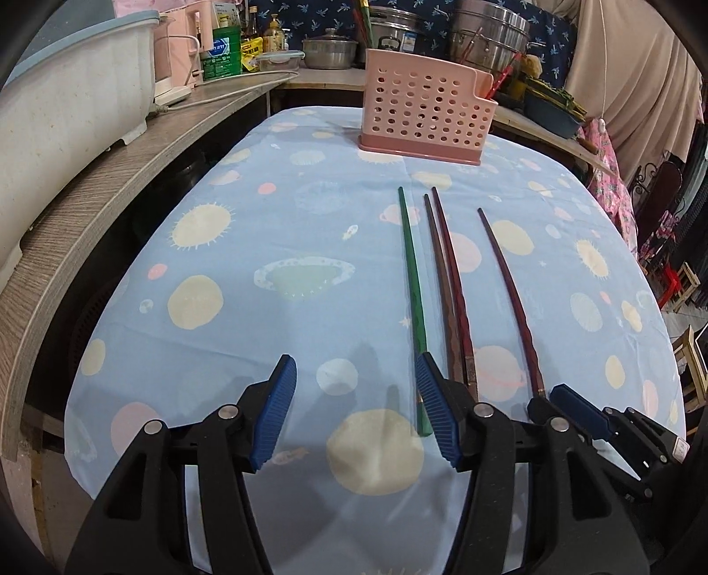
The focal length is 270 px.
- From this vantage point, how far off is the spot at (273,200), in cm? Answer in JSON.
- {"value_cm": 25.4}
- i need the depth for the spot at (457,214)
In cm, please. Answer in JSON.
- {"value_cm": 26.1}
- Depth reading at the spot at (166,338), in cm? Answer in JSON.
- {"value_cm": 15.7}
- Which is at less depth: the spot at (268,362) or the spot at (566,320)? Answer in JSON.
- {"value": "spot at (268,362)"}
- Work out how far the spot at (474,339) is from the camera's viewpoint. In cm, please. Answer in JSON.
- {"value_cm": 17.6}
